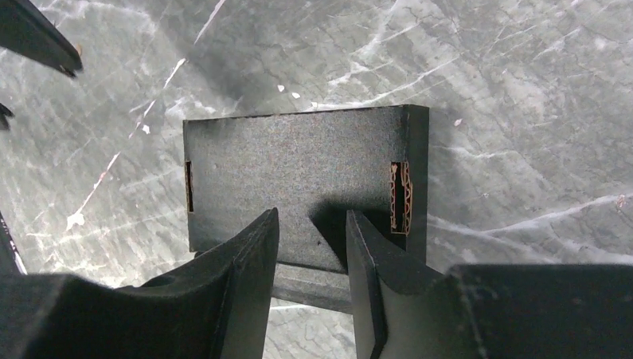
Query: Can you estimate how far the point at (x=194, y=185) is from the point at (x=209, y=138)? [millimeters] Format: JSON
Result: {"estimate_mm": 29}
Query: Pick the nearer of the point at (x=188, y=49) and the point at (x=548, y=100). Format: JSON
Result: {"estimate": "point at (x=548, y=100)"}
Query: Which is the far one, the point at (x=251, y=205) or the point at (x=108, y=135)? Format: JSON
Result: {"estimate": "point at (x=108, y=135)"}
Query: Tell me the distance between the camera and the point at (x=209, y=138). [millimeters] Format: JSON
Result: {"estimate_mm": 188}
